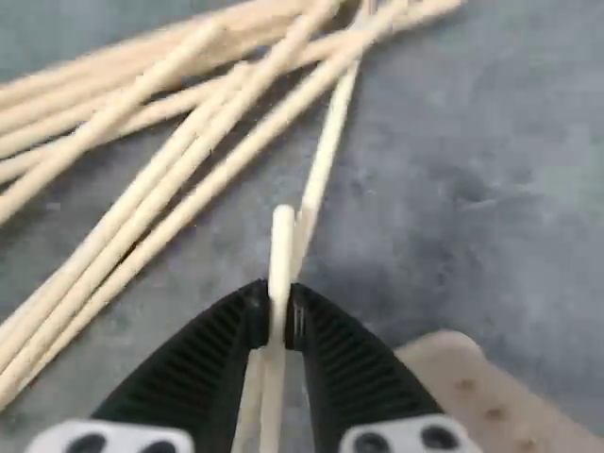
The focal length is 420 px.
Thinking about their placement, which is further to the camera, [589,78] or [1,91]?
[589,78]

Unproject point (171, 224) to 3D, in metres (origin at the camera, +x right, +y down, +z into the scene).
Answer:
(-0.042, -0.001, 0.129)

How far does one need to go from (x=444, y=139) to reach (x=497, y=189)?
0.029 m

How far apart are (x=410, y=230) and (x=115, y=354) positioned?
0.359 ft

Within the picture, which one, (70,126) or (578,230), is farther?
(578,230)

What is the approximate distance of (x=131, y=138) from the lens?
0.133 meters

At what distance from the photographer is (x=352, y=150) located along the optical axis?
0.146 meters

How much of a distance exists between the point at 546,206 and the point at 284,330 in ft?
0.374

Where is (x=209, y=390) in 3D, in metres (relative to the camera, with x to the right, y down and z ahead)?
(-0.021, 0.034, 0.088)

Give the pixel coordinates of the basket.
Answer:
(471, 377)

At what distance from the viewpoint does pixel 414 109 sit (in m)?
0.148

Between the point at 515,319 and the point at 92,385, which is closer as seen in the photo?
the point at 92,385

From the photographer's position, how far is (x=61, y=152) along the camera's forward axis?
122mm

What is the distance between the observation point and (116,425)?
7.4 cm

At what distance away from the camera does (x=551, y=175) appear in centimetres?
16.4

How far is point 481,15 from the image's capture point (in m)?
0.146

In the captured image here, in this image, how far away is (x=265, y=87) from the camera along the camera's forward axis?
0.433 ft

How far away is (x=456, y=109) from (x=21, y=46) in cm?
13.7

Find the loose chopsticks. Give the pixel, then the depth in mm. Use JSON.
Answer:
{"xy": [161, 151], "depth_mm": 128}
